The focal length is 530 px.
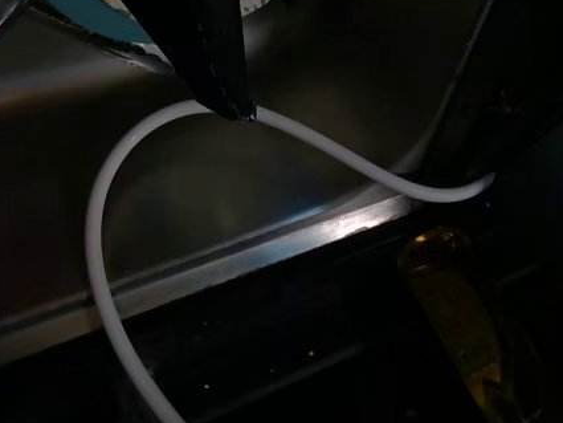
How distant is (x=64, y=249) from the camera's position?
38.4 centimetres

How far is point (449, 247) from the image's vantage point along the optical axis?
0.460m

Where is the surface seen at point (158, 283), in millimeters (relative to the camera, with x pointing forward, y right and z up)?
(382, -86, -49)

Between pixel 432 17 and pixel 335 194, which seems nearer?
pixel 432 17

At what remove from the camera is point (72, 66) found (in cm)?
42.2

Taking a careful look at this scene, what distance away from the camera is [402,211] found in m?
0.421

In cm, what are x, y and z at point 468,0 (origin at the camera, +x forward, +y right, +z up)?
(28.4, 10.6, 12.0)

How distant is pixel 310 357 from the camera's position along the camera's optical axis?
1.529 ft

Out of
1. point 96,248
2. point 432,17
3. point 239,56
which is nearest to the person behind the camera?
point 239,56

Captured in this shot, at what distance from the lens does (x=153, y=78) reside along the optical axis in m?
0.444

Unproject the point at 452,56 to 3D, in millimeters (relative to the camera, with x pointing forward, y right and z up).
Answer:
(315, 107, 97)

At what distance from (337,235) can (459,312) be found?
0.426ft

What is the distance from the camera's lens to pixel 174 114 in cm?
40.0

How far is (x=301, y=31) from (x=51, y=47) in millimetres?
195

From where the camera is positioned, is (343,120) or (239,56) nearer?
(239,56)

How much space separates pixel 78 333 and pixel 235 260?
115mm

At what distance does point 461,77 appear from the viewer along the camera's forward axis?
0.320 meters

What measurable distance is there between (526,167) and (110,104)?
32.6cm

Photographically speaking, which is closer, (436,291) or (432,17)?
(432,17)

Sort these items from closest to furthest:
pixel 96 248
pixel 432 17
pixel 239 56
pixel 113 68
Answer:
pixel 239 56
pixel 432 17
pixel 96 248
pixel 113 68

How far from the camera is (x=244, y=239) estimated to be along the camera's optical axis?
393 mm

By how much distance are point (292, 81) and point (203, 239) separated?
0.145 metres

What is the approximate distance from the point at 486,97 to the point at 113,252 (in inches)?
10.85
